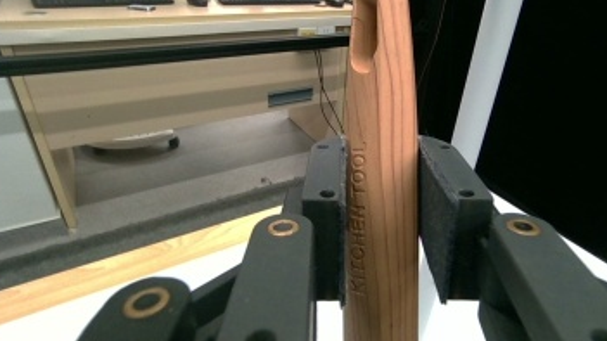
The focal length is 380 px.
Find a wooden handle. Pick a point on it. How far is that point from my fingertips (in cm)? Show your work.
Where the fingertips would meet: at (373, 172), depth ≈ 11.4 cm
Wooden handle: at (379, 310), depth ≈ 9.5 cm
Ahead = object depth - fingertip depth = 9.5 - 11.4 = -1.9 cm
Right of the fingertips ≈ 0.0 cm
Down from the fingertips ≈ 3.4 cm
Straight-line distance = sqrt(ahead^2 + right^2 + down^2) = sqrt((-1.9)^2 + 0.0^2 + 3.4^2) = 3.9 cm
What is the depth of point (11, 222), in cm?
124.0
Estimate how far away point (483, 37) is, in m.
0.217
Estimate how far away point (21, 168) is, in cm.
117.4
